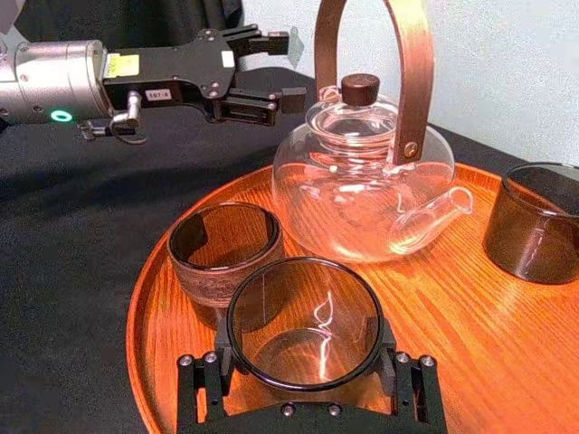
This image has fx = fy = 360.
| point (257, 195) depth (from camera) | 14.1 in |
| camera-to-small white sticker located at (160, 93) distance | 10.7 in |
| distant one of point (289, 352), the yellow sticker located at (118, 66) | the yellow sticker located at (118, 66) |
| point (83, 42) depth | 10.2 in |
| distance from camera to point (516, 230) | 9.4 in |
